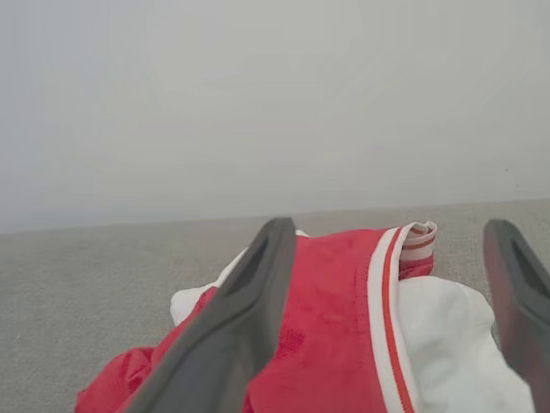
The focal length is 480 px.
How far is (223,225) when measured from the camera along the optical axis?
0.496m

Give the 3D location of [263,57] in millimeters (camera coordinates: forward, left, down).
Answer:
(574, 15, -178)

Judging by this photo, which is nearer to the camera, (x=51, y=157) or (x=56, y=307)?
(x=56, y=307)

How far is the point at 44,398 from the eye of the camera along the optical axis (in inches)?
13.50

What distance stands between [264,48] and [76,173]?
0.327m

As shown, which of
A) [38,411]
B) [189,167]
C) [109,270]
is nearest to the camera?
[38,411]

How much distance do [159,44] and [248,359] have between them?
57.3 cm

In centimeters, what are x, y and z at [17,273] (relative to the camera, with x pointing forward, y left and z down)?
(51.1, 23.3, 5.9)

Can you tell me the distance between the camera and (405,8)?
0.500 m

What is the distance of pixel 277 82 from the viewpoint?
58.7 cm

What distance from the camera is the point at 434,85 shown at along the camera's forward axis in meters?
0.536

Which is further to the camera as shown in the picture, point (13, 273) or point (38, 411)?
point (13, 273)

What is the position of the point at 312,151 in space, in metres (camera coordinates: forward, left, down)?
(0.621, -0.048, -0.071)

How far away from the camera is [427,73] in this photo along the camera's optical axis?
531mm

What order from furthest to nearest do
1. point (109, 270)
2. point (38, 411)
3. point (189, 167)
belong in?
point (189, 167)
point (109, 270)
point (38, 411)

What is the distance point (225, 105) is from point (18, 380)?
14.30 inches

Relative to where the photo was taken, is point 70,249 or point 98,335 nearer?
point 98,335

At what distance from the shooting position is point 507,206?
0.407 meters

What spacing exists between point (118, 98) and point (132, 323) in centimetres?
35.9

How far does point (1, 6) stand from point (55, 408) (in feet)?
1.657

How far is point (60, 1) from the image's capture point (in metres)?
0.602

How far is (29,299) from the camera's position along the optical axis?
18.02 inches

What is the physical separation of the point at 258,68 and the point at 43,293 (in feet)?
1.038
